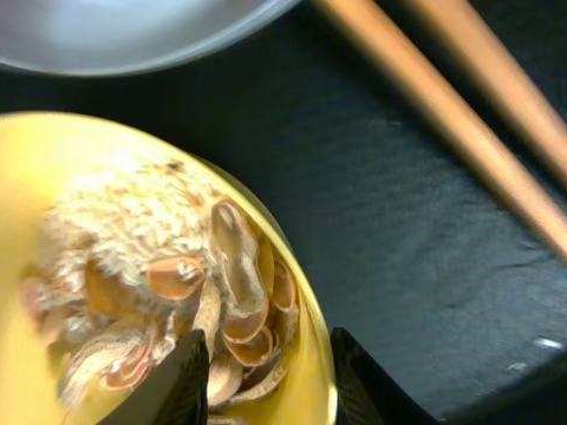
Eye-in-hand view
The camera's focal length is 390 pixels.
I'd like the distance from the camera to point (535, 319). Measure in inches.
It's roughly 5.1 inches from the lens.

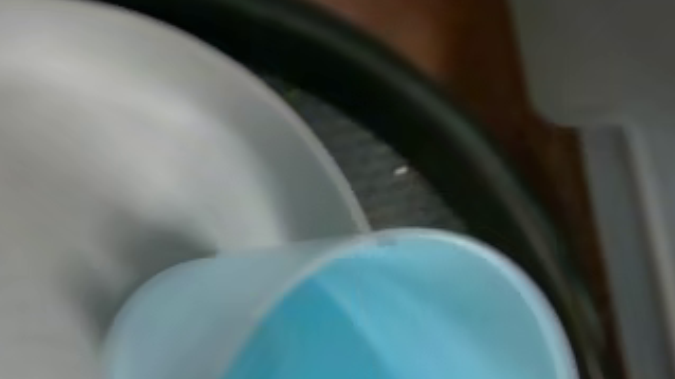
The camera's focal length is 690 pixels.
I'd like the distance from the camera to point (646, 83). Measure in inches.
It's roughly 8.9 inches from the lens.

